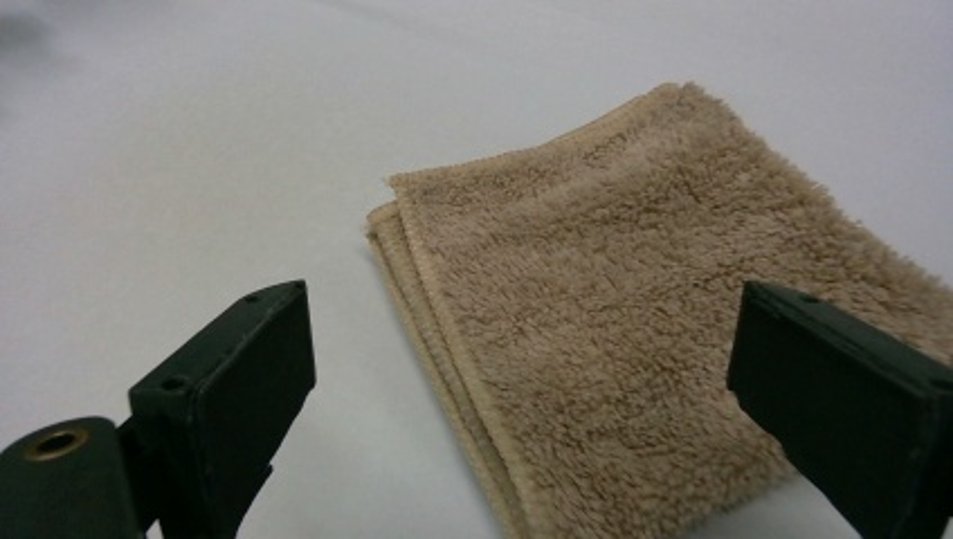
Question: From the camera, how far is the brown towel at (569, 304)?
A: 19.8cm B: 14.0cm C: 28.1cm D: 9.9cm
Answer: B

